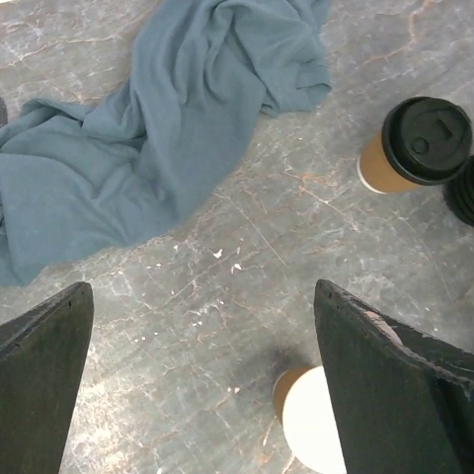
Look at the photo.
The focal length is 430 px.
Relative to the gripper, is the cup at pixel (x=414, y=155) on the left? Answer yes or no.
No.
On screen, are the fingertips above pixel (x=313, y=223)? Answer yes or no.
No.
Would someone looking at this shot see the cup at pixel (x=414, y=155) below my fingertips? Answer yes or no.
No.
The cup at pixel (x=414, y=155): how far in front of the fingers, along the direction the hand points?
I'd say 22.7 centimeters.
